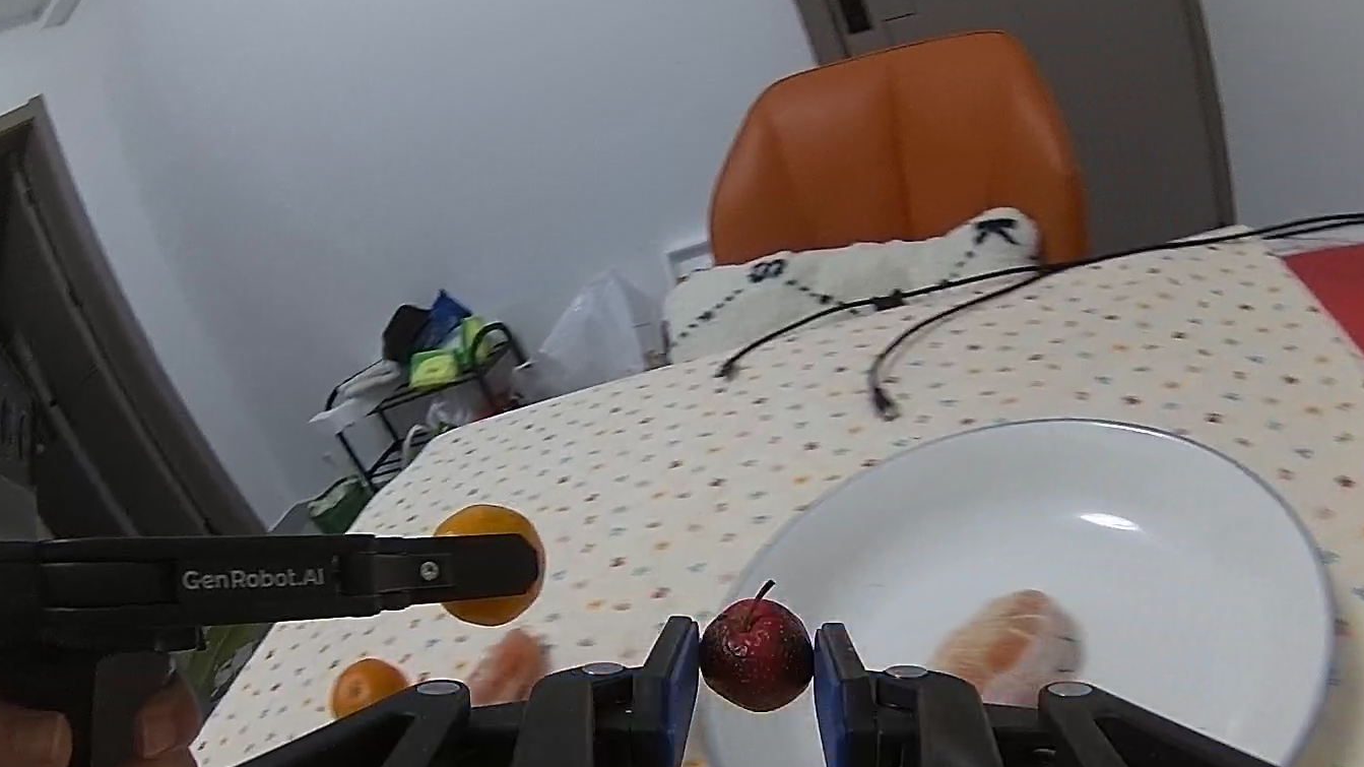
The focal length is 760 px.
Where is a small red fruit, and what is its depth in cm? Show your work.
Pixel: (753, 648)
Endpoints: (713, 688), (802, 623)
Size in pixels = √((802 - 713)² + (688 - 623)²) = 110 px
Physical size ≈ 2.0 cm
Depth = focal length × physical size / size in pixels = 760 × 2.0 / 110 = 13.8 cm
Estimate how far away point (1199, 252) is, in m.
0.45
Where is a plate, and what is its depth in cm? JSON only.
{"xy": [1187, 575], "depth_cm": 23.5}
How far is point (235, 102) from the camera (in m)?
1.69
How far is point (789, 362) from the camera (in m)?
0.53
